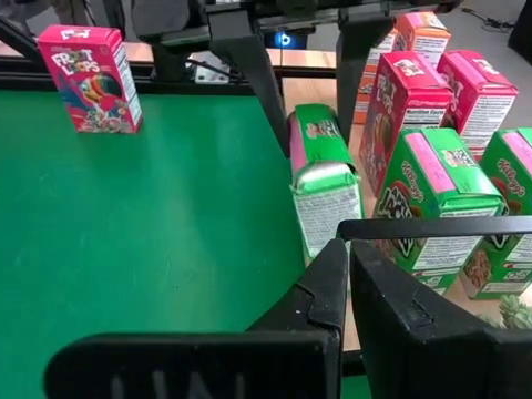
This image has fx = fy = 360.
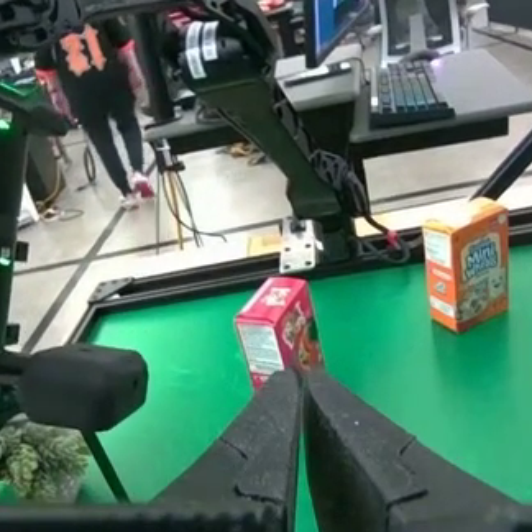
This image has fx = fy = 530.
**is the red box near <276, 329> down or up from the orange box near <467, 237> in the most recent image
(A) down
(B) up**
(A) down

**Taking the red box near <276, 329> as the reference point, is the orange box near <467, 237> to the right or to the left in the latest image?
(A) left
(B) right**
(B) right

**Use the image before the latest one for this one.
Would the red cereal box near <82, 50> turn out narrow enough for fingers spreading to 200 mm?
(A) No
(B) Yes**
(B) Yes

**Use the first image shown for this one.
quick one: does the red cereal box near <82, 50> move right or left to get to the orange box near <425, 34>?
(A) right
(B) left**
(A) right

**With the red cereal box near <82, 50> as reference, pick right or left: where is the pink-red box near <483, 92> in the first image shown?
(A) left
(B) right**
(B) right

